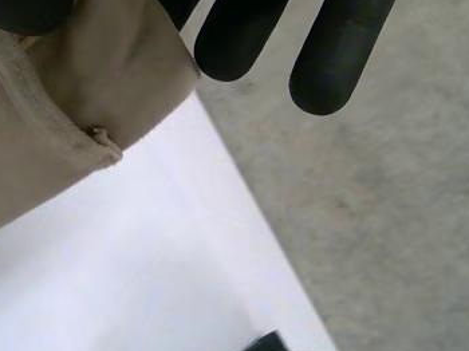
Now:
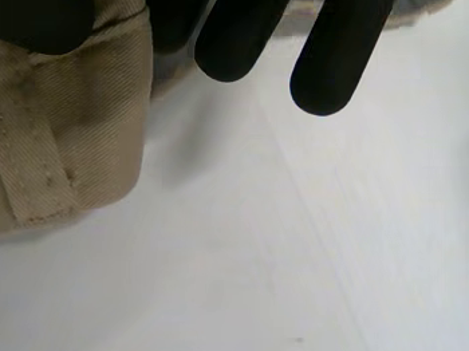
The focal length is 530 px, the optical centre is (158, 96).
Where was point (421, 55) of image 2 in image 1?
[68, 274]
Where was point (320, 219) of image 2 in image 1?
out of view
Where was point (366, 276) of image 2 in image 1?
out of view
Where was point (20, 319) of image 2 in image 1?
out of view
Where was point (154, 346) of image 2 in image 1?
out of view
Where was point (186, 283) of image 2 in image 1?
out of view
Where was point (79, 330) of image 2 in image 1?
out of view
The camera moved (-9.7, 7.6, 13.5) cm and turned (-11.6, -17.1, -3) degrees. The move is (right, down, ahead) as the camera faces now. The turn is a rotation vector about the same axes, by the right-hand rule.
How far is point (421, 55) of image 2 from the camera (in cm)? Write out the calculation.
Same point in image 1: (68, 274)
Lens distortion: small
Without the rotation = (68, 274) rotated by (11.6, 17.1, 3) degrees = (222, 159)
Parallax in x = 222 - 421 = -199 px
Pixels from centre = 222 - 158 = 64 px
Depth = (focal length * move right - pixels from centre * move ahead) / parallax = (530 * (-9.7) - 64 * 13.5) / (-199) = (-5141 - 864) / (-199) = -6005 / (-199) = 30.2 cm
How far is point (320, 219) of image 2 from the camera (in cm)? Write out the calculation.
Same point in image 1: out of view, so can't triangulate
Depth by eye ~ 20.2 cm
